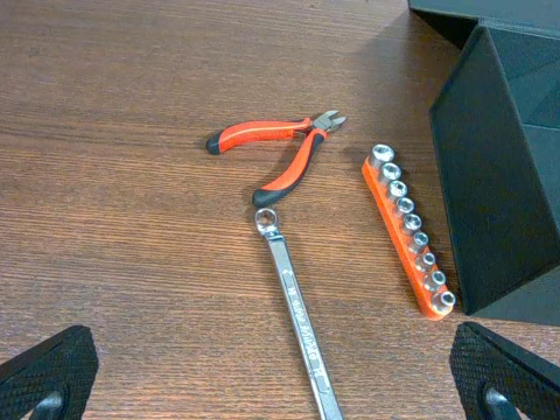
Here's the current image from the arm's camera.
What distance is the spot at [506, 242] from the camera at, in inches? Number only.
8.1
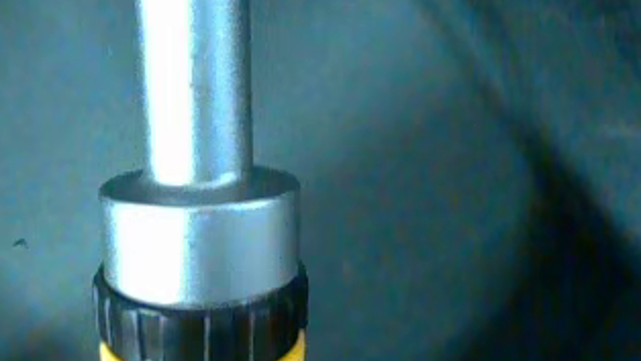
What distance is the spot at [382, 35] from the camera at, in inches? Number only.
5.5
